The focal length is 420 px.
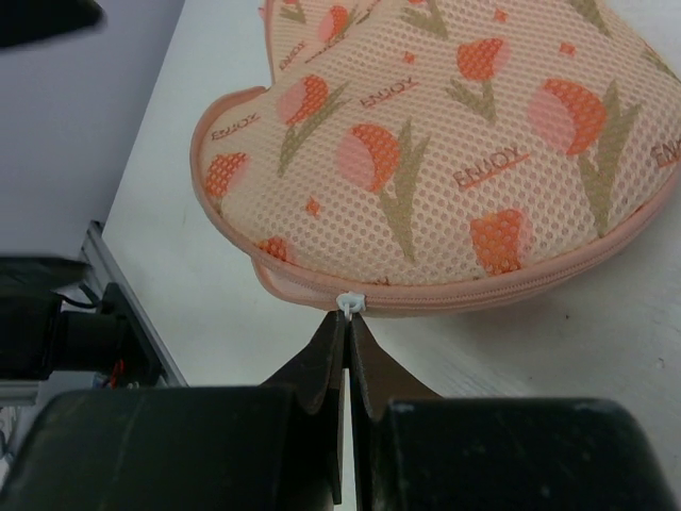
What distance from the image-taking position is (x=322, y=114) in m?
0.16

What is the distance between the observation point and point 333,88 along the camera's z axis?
0.17 metres

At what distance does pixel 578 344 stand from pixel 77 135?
27.61 inches

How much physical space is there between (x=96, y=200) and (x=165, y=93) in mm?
223

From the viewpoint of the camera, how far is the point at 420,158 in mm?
142

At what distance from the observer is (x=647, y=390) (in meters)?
0.15

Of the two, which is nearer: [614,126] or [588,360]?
[614,126]

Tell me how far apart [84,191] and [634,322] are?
72.9 cm

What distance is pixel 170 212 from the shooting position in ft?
1.54

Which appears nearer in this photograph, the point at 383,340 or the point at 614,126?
the point at 614,126

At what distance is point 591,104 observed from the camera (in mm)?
134

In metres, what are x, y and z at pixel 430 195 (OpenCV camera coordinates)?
(0.026, -0.022, 0.136)

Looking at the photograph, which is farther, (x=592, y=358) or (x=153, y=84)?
(x=153, y=84)

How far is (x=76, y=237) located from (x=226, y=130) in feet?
2.06

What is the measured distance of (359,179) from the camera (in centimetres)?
14.5

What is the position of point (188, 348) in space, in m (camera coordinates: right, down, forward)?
(-0.146, 0.079, 0.381)

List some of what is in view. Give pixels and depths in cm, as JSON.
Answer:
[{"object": "laundry bag", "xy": [447, 149], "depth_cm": 14.0}]

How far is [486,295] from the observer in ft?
0.42
